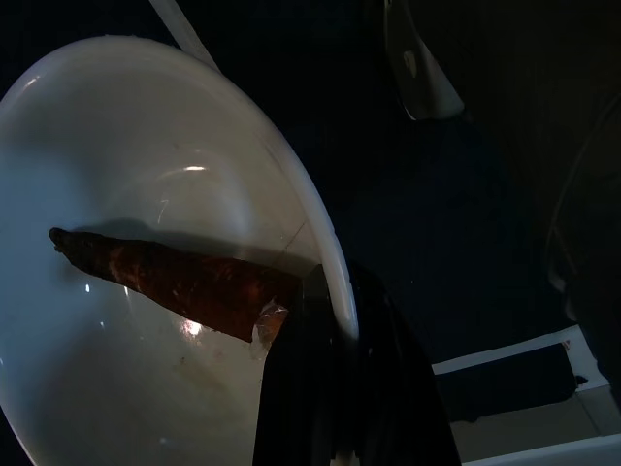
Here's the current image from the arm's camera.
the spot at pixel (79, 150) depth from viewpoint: 13.5 cm
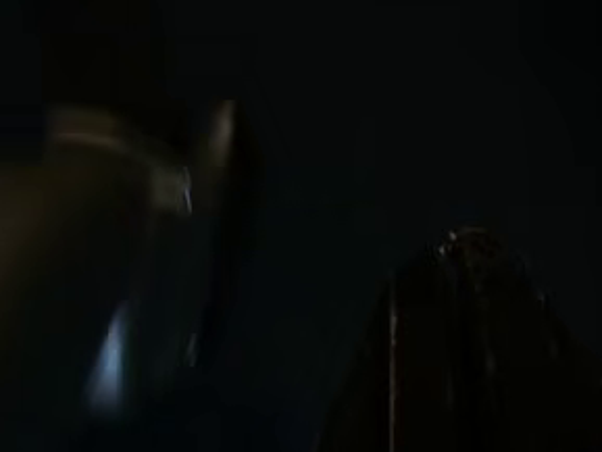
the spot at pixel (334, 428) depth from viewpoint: 8.0 cm
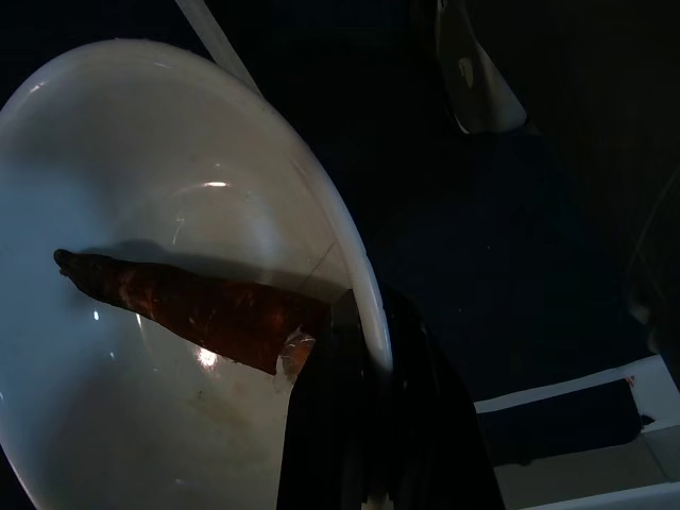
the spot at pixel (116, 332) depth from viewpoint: 16.7 cm
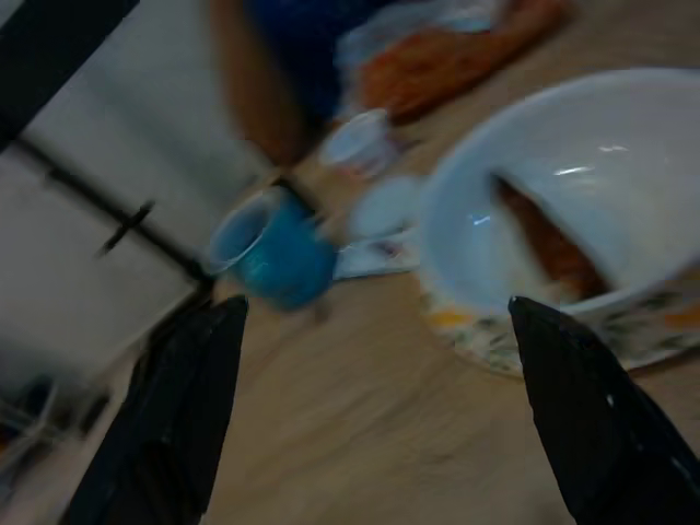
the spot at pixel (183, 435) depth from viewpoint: 6.8 cm
